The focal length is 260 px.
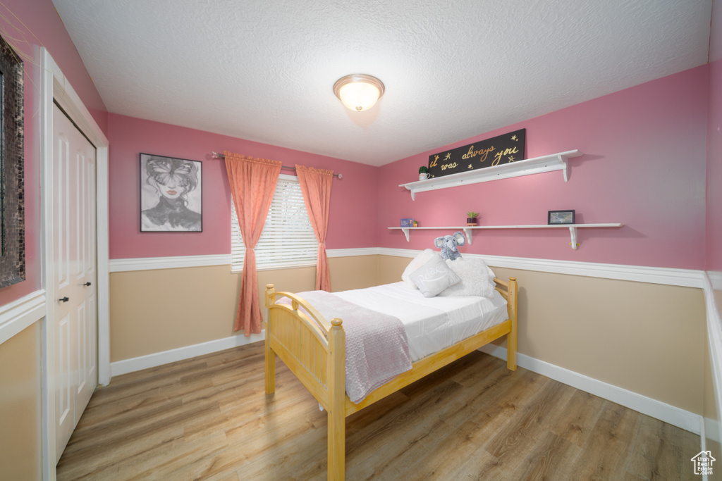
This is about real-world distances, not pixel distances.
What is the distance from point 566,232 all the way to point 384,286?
1.88m

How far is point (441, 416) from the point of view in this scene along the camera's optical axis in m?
2.04

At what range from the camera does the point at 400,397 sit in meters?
2.28

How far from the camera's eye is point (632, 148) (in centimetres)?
211

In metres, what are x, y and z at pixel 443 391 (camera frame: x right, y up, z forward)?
(0.75, -1.37, 2.36)

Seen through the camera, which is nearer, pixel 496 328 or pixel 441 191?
pixel 496 328

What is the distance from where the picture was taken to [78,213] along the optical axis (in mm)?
1927

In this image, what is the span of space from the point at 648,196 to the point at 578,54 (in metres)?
1.25

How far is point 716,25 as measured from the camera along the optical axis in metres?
1.09

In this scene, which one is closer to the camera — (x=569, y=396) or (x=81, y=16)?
(x=81, y=16)

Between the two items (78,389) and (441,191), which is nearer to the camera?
(78,389)

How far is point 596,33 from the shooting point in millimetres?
1561

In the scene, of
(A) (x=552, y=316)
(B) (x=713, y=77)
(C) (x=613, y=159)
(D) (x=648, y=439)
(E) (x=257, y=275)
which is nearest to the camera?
(B) (x=713, y=77)

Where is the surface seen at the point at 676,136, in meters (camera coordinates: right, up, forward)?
(2.35, 0.78, 1.93)

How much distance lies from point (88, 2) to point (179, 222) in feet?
6.40

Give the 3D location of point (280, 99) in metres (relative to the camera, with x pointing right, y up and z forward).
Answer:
(-0.72, 1.27, 2.34)

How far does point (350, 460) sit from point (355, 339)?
2.57 ft

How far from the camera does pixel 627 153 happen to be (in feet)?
7.00

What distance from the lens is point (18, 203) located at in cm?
102

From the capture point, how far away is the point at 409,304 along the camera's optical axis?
2314 mm

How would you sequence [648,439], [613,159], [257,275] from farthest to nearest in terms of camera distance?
[257,275] → [613,159] → [648,439]

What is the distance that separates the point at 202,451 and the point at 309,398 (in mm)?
812

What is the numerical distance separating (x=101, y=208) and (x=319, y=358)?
2.49 metres
